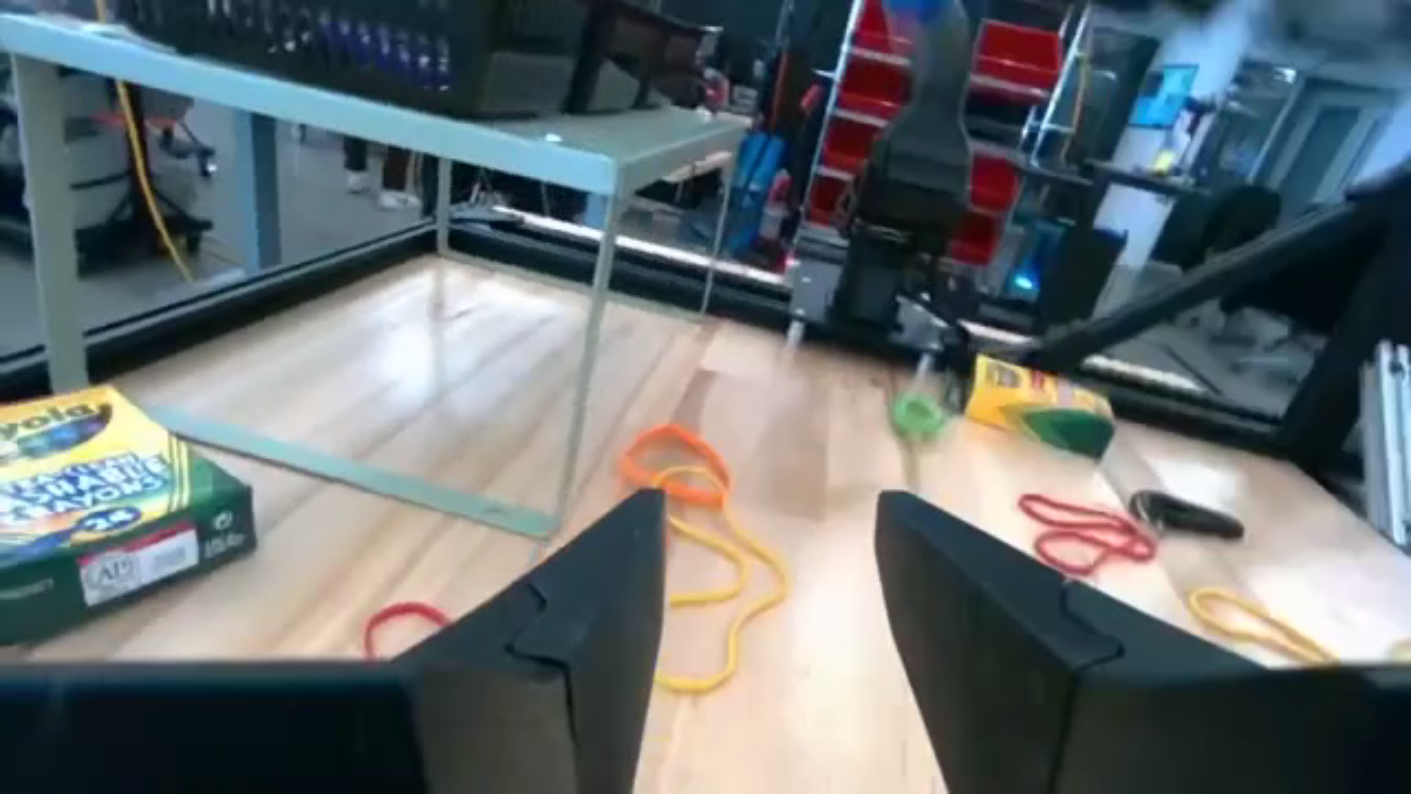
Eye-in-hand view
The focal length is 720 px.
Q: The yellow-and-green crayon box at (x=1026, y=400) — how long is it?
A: 97 mm
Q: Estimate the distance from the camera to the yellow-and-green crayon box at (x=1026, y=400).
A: 496 mm
